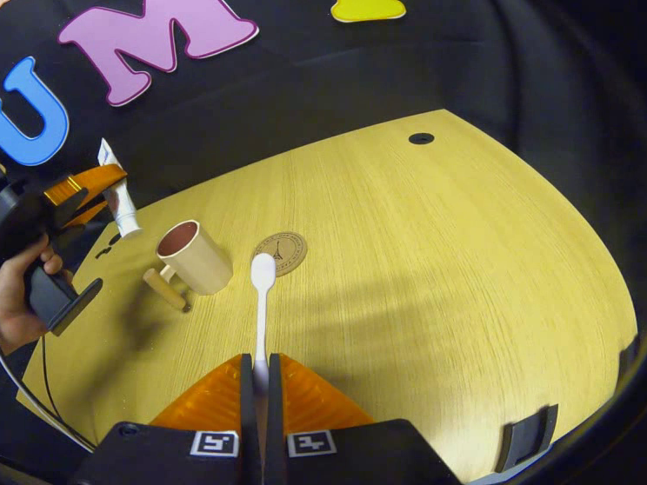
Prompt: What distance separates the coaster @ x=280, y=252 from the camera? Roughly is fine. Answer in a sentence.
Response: The camera is 0.41 meters from the coaster @ x=280, y=252.

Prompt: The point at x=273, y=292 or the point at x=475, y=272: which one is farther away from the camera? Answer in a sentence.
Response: That would be the point at x=273, y=292.

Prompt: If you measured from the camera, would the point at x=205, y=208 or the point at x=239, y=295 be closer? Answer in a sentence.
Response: The point at x=239, y=295 is closer to the camera.

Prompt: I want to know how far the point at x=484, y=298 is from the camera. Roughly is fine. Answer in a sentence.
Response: It's about 0.26 meters away.

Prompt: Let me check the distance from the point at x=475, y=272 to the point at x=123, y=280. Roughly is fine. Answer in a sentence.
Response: My estimate is 0.62 meters.

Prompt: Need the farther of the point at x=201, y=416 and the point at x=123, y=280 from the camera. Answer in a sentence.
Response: The point at x=123, y=280 is the farther one.

